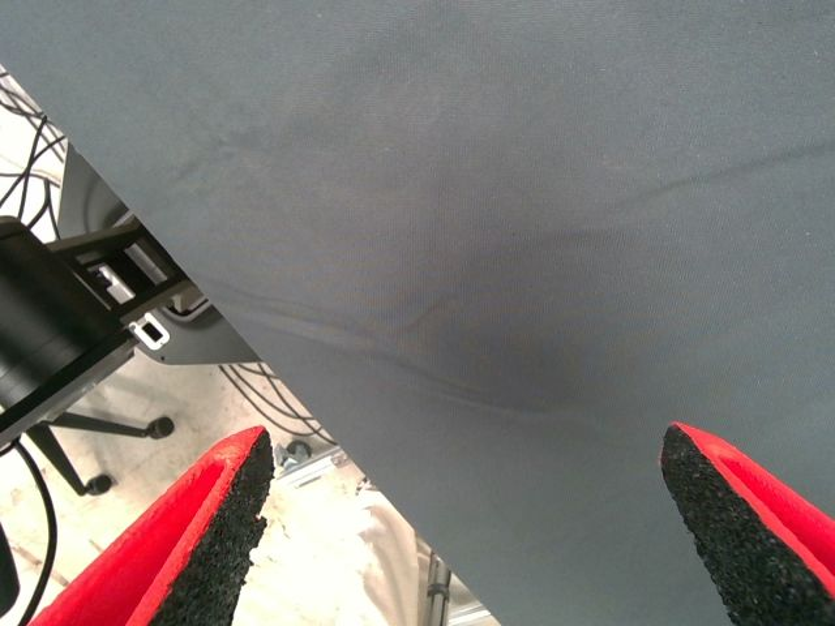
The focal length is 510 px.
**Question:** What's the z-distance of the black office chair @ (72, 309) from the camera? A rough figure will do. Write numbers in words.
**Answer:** Forty-seven centimetres.

